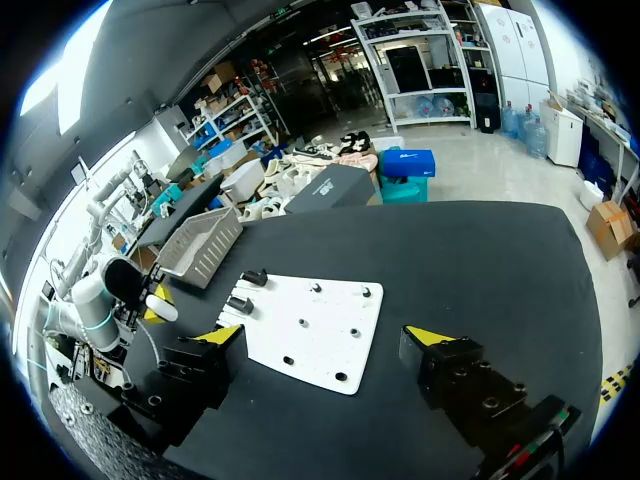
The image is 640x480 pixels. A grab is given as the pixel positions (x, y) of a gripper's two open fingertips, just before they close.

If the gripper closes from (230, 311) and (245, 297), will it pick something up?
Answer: Yes

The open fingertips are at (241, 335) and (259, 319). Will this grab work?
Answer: No

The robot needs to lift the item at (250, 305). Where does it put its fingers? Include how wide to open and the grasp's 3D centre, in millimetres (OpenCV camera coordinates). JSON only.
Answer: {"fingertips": [[236, 324], [256, 294]], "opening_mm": 67, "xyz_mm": [-138, 104, 348]}

